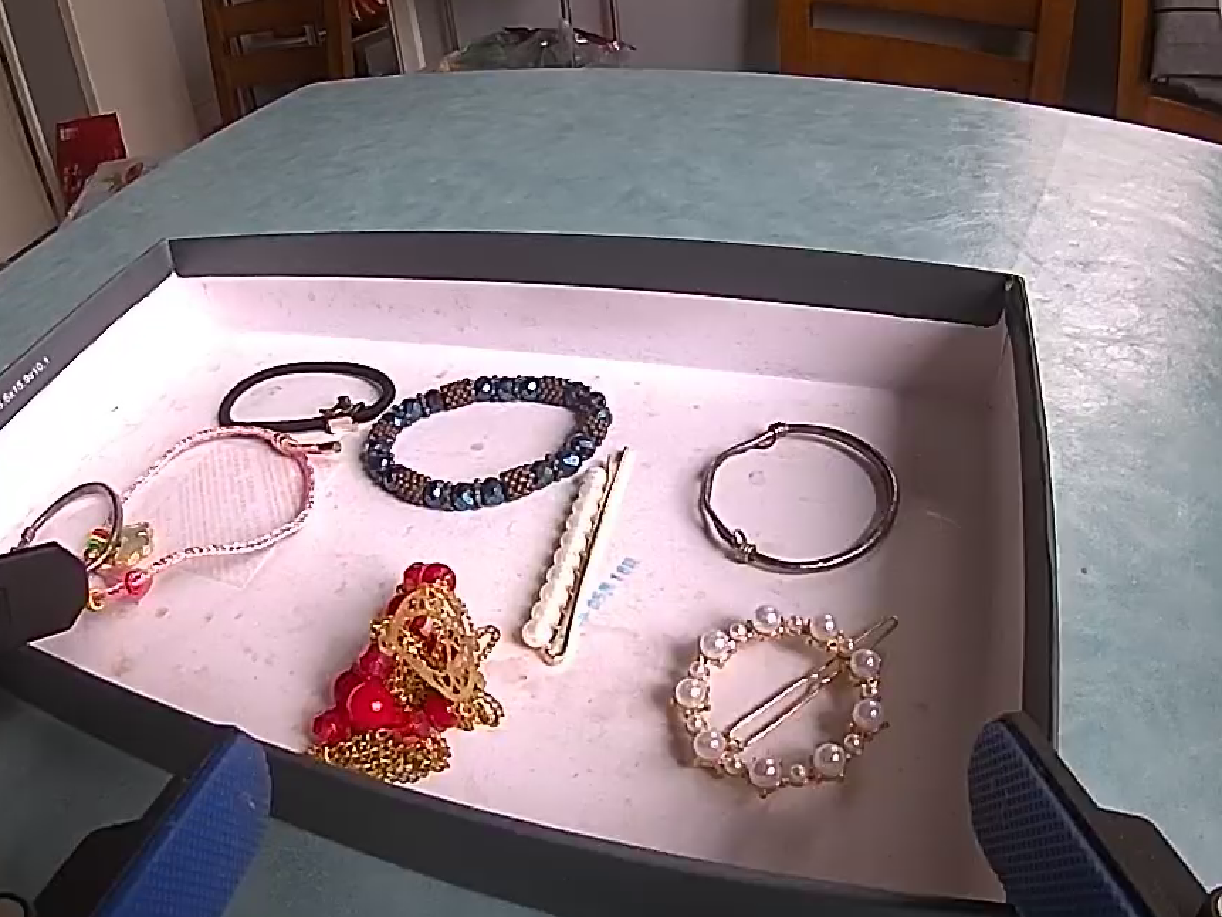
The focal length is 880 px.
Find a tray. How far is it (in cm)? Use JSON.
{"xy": [568, 808], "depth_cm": 15.4}
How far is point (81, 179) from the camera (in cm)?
193.3
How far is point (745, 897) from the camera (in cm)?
10.5
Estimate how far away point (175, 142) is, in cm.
215.9
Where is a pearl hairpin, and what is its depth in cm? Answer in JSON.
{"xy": [718, 751], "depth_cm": 15.4}
